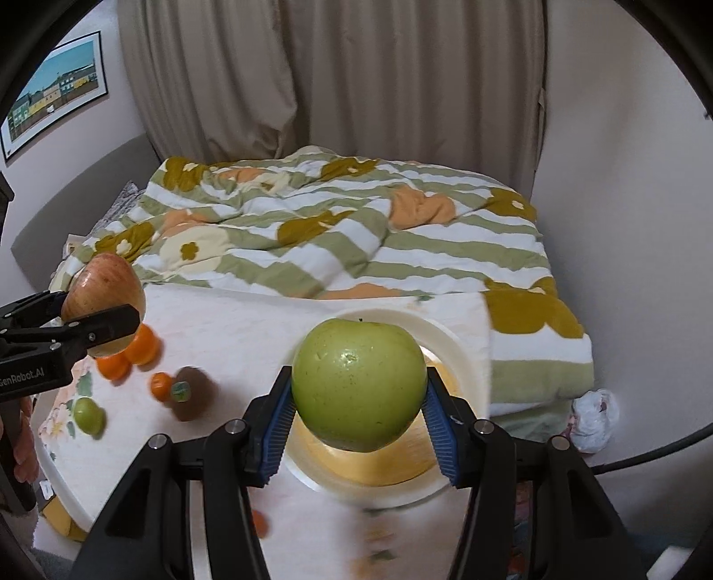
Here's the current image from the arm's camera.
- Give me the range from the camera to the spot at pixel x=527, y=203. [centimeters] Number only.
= 84.7
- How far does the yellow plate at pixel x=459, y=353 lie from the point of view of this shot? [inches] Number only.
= 10.0
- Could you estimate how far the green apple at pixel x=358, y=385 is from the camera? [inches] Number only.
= 3.5
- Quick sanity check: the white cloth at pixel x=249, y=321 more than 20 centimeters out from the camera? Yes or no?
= yes
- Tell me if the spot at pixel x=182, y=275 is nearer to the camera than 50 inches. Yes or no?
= yes
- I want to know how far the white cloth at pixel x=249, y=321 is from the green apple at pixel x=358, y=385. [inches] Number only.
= 11.1
